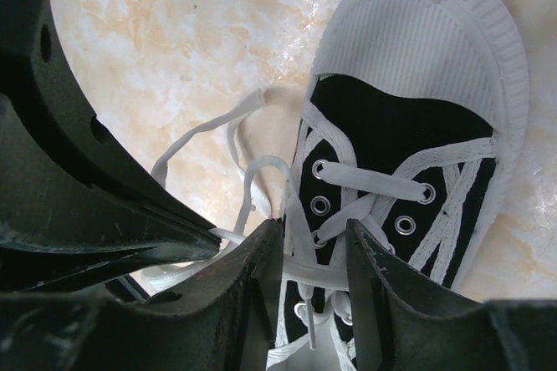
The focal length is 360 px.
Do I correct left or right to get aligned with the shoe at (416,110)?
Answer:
right
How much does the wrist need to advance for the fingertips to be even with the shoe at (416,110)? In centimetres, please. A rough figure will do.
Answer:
3
